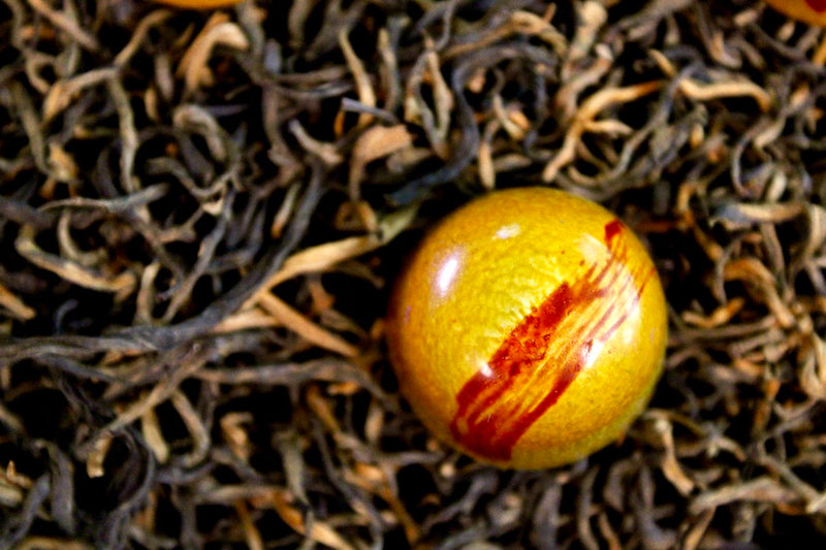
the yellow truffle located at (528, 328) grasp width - 1.1 inches
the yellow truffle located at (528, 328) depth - 4.4 inches
